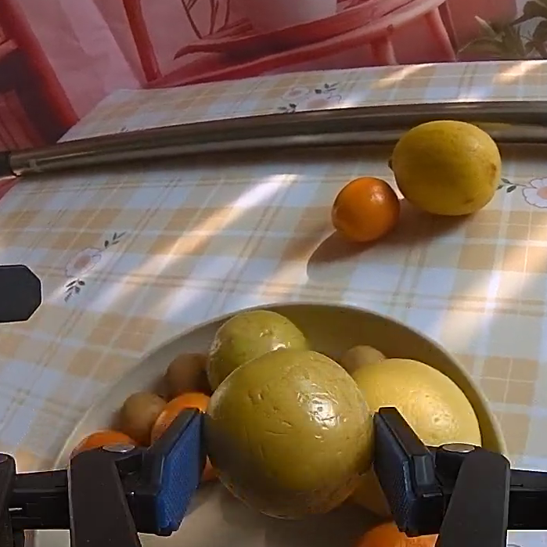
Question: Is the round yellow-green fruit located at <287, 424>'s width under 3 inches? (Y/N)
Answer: Y

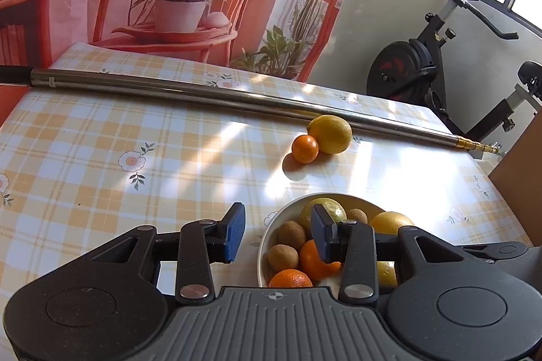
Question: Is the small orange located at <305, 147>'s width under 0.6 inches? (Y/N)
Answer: N

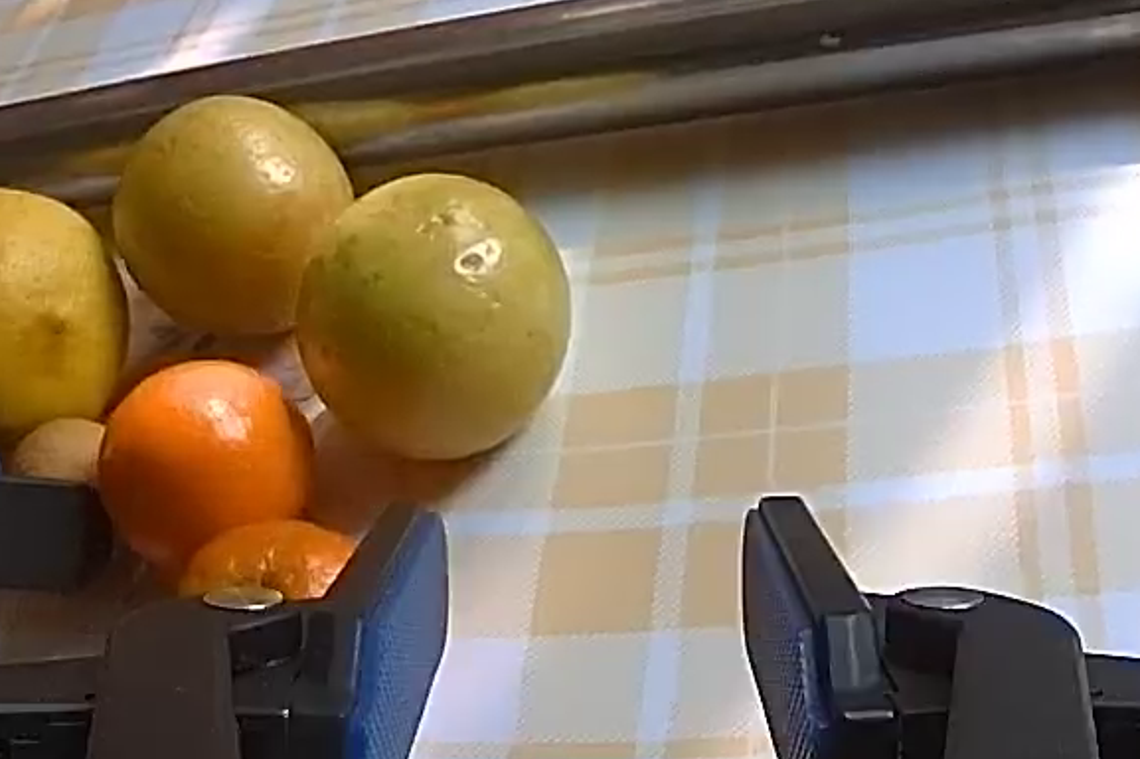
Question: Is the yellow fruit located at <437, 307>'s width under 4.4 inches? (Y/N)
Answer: Y

